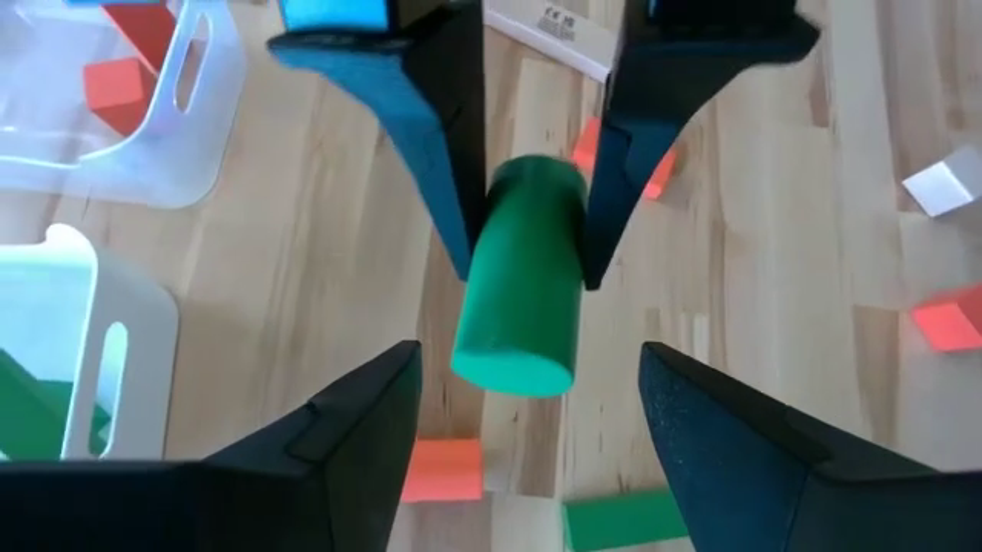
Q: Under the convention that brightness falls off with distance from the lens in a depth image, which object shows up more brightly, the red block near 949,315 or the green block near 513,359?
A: the green block
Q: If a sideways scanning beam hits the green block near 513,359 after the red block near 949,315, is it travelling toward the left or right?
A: left
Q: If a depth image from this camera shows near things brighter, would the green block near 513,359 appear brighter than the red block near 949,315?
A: yes
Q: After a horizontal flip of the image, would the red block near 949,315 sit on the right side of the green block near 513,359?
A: no
